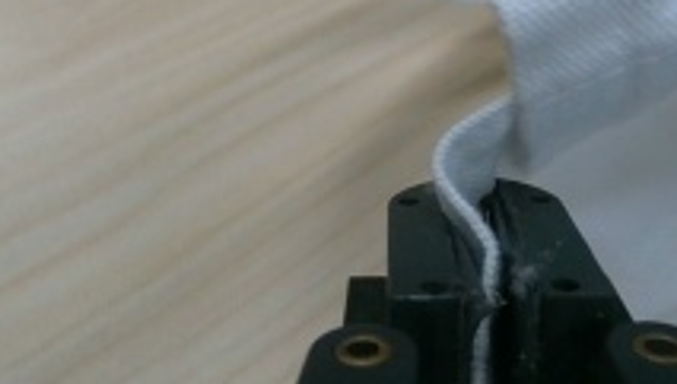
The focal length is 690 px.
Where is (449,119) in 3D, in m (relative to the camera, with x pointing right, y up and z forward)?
(0.033, 0.021, 0.200)

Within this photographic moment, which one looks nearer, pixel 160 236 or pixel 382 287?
pixel 382 287

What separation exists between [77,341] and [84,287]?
13mm

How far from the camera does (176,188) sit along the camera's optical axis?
0.182m

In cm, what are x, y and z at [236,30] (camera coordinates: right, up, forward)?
(-3.0, 4.9, 21.5)

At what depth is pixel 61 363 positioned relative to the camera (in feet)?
0.512

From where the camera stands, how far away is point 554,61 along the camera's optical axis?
99mm

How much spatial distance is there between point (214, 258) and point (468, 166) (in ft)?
0.276

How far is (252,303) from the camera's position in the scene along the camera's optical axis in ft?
0.544

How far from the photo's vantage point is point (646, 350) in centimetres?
6.9

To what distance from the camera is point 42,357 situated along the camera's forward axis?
15.7 cm

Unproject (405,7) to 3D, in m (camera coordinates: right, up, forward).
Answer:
(0.022, 0.060, 0.225)

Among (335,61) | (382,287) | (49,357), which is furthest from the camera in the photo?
(335,61)

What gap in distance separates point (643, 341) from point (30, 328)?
13.5 cm

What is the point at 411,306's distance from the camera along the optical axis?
0.078m

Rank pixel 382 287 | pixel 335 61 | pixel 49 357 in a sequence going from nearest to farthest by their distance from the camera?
pixel 382 287, pixel 49 357, pixel 335 61

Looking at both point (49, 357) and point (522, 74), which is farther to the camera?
point (49, 357)

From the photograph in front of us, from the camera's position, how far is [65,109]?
19.4cm

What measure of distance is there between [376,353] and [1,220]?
0.432ft

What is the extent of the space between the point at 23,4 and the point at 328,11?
0.296 feet

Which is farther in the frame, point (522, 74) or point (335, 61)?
point (335, 61)

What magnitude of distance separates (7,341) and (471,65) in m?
0.145

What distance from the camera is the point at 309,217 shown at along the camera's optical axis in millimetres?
180
